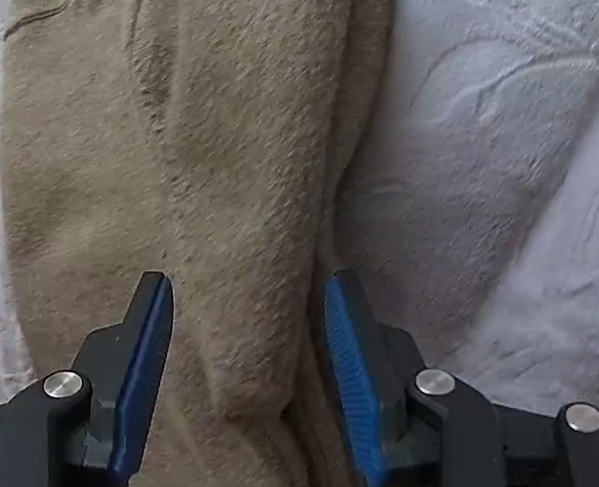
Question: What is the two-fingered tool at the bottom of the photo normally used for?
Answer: Gripping and picking things up

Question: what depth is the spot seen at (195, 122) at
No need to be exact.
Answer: 17 centimetres

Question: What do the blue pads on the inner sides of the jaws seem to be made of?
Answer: They seem to be made of ridged rubber or soft plastic.

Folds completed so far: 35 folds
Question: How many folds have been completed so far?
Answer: 35 folds

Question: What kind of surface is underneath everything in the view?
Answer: It is a pale, whitish surface that looks like soft, slightly wrinkled fabric.

